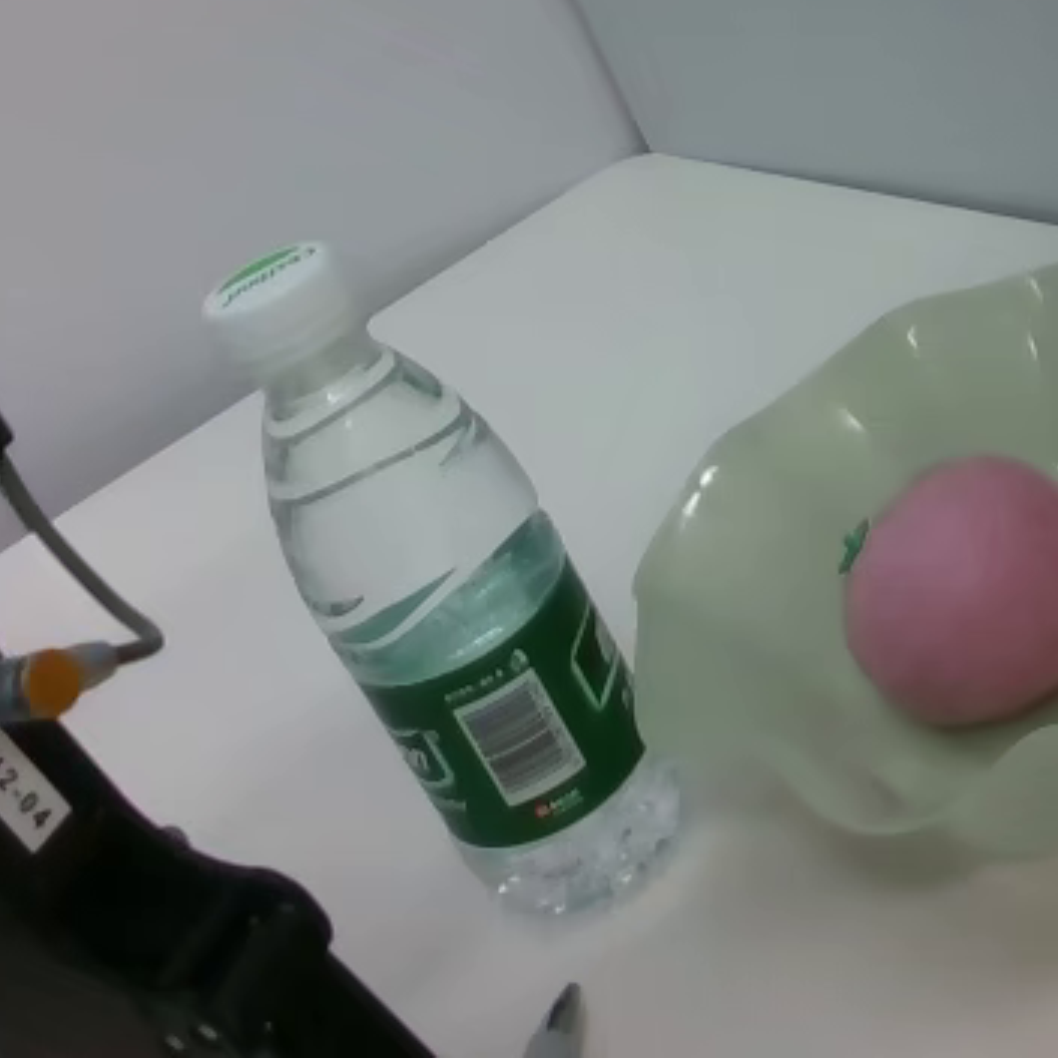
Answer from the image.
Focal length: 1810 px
The real width of the bottle is roughly two inches.
Measured in 3D, the distance from the peach at (975, 587) to the bottle at (443, 605) is five inches.
The distance from the camera to the fruit plate comes out to twenty inches.
Along the camera's viewing axis, the peach is seventeen inches out.
From where the picture was taken, the bottle is about sixteen inches away.
The maximum extent of the bottle is roughly seven inches.
